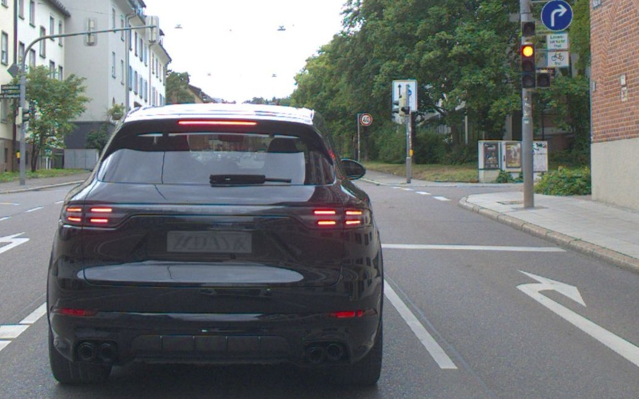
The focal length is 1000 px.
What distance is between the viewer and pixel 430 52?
42.1m

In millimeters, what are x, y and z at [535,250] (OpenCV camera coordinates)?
(2954, 651, 13836)

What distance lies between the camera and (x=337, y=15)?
63.0 m

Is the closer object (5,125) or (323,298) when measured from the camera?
(323,298)

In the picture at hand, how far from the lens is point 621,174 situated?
18.6m

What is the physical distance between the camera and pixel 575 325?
27.4ft

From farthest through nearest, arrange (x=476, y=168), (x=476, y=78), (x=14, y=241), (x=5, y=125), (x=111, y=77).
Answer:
(x=111, y=77), (x=5, y=125), (x=476, y=168), (x=476, y=78), (x=14, y=241)

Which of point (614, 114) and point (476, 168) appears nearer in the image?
point (614, 114)

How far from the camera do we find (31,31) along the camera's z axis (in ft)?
187

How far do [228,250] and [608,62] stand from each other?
15.3 metres

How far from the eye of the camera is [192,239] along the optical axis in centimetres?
530

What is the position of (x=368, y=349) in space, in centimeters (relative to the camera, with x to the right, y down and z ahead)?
(26, 76, 543)

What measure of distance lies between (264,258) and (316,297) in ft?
1.12

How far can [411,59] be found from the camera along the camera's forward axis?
141ft

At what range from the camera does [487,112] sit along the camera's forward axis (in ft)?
145

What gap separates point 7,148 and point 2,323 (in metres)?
38.1

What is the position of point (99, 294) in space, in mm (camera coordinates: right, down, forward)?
(-1173, 478, 5337)

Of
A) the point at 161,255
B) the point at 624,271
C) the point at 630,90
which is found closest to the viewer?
the point at 161,255

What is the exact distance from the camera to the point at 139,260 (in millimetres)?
5263

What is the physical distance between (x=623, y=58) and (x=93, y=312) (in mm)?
15075

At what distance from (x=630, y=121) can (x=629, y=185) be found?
1.11 meters

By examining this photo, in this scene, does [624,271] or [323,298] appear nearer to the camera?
[323,298]

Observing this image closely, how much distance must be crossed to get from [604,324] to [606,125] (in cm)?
1175
